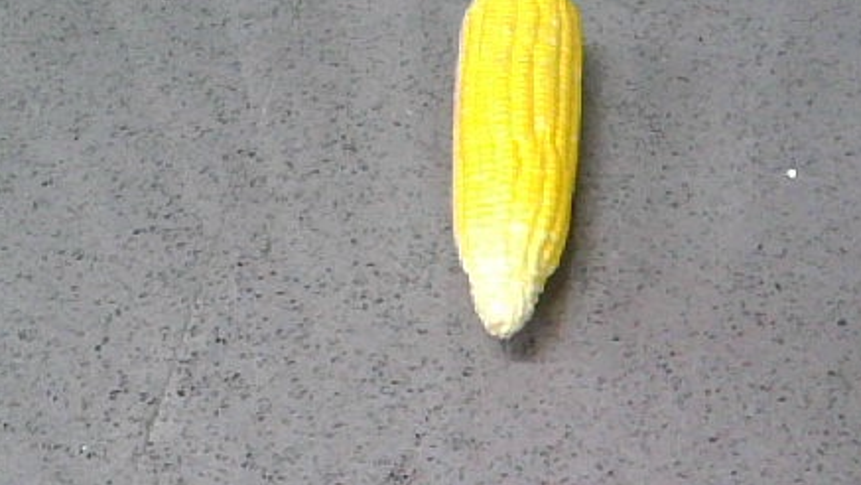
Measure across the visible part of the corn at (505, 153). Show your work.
True span ≈ 4.5 cm
Endpoints: (454, 151), (576, 158)
Apparent span = √((576 − 454)² + (158 − 151)²) = 122 px
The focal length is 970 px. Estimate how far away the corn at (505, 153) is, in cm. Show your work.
Distance from the camera = focal length × true span / apparent span = 970 × 4.5 / 122 = 35.8 cm
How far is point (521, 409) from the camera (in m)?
0.330
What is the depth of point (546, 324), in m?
0.353
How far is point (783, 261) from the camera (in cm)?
37.3
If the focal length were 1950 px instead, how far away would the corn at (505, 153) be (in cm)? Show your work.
Distance from the camera = focal length × true span / apparent span = 1950 × 4.5 / 122 = 71.9 cm
